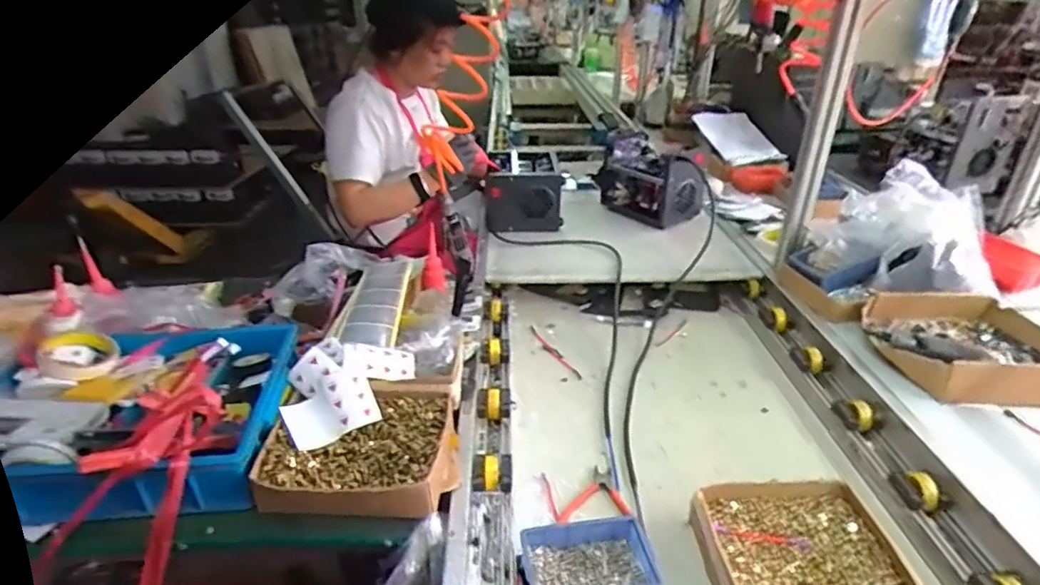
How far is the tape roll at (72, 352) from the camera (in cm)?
80.0
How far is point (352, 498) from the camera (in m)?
0.680
